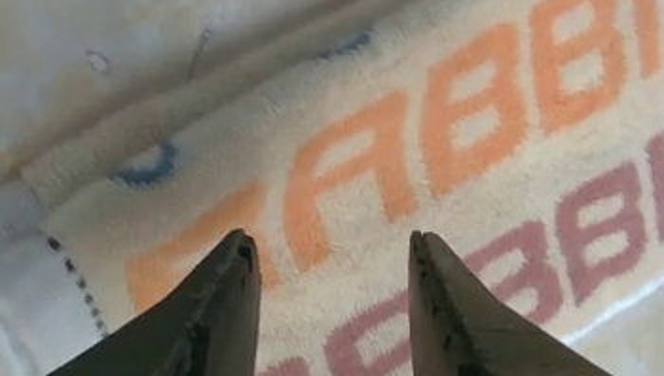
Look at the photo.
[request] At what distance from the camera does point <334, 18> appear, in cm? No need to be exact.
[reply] 20
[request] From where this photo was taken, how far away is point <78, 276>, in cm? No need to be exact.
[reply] 16
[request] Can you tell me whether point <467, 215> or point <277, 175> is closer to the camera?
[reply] point <277, 175>
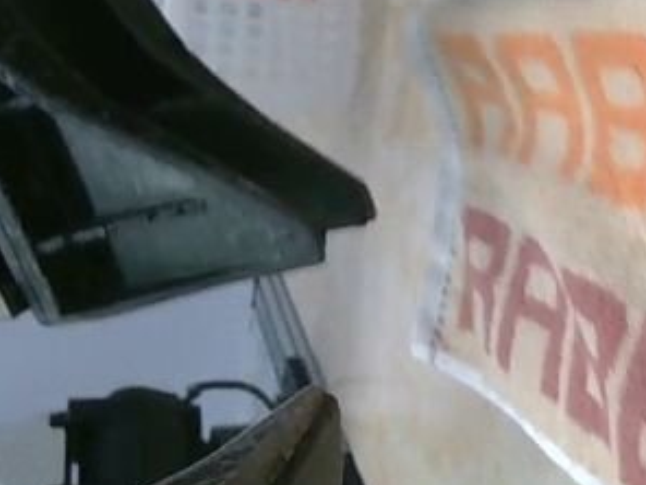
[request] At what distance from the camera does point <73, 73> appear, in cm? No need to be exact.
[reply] 28
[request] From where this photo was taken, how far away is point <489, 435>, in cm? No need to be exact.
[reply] 35
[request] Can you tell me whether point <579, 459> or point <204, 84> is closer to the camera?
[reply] point <579, 459>
